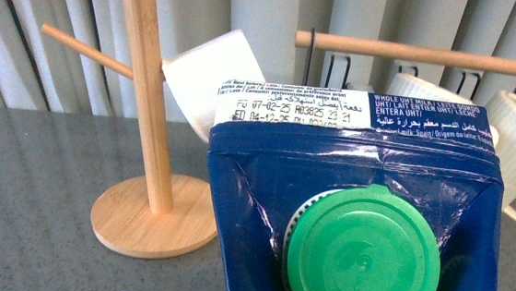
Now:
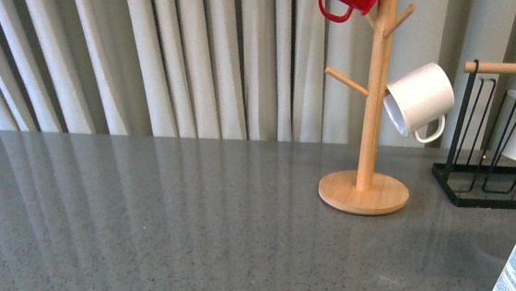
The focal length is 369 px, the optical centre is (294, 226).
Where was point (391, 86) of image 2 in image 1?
[167, 62]
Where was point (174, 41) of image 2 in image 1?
out of view
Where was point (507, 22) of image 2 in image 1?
out of view
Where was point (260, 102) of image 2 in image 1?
[50, 57]
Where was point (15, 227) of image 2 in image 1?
out of view
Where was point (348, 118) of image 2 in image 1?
hidden
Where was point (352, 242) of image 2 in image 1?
out of view
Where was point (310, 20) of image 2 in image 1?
out of view
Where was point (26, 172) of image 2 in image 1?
out of view
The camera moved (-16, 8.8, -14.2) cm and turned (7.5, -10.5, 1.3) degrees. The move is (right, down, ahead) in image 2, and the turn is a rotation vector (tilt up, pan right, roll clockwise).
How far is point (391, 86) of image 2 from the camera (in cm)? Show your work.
In image 1: (167, 62)
Lens distortion: small
With the camera's turn undone = (167, 62) rotated by (-7.5, 10.5, -1.3) degrees = (240, 125)
Disparity in x = 240 - 391 = -151 px
Pixels from centre = 240 - 294 = -54 px
Depth = (focal length * move right - pixels from centre * move ahead) / disparity = (369 * (-16) - (-54) * (-14.2)) / (-151) = (-5904 - 766.8) / (-151) = -6670.8 / (-151) = 44.2 cm
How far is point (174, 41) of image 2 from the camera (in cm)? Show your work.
In image 1: out of view, so can't triangulate
Estimated depth ~ 62.3 cm
